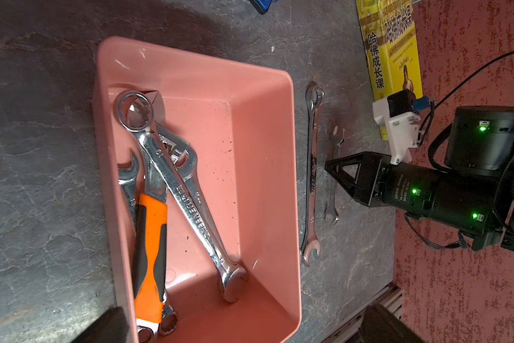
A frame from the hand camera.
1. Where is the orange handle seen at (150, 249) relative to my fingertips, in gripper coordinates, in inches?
3.2 inches to the left / 2.3 inches down / 3.9 inches forward
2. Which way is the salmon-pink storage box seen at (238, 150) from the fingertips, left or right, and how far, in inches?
0.3 inches to the left
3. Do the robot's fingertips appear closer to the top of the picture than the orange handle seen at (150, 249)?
no
